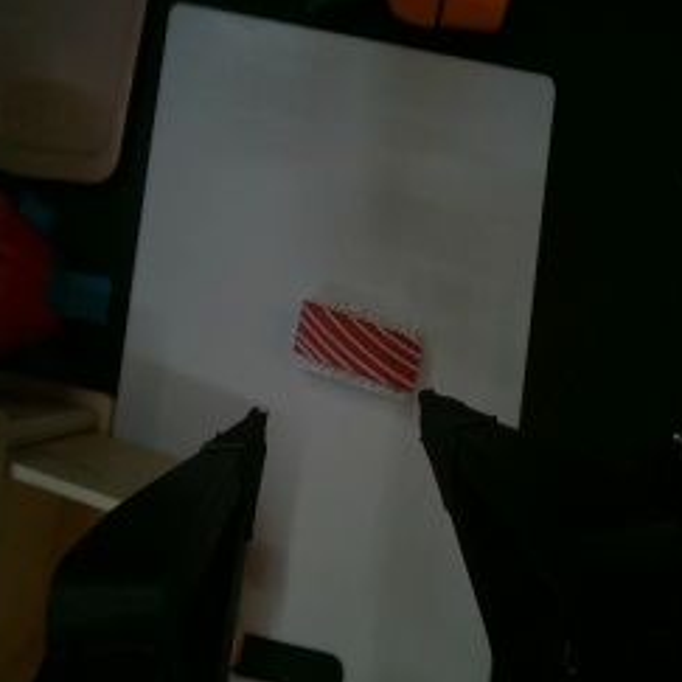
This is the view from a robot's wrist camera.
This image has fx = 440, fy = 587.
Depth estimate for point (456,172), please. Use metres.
Looks like 0.298 m.

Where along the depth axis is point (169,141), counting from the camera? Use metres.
Roughly 0.307 m from the viewpoint.

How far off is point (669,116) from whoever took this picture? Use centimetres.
Depth: 29.5 cm.

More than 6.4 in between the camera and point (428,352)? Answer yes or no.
Yes

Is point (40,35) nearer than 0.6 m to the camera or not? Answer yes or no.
Yes

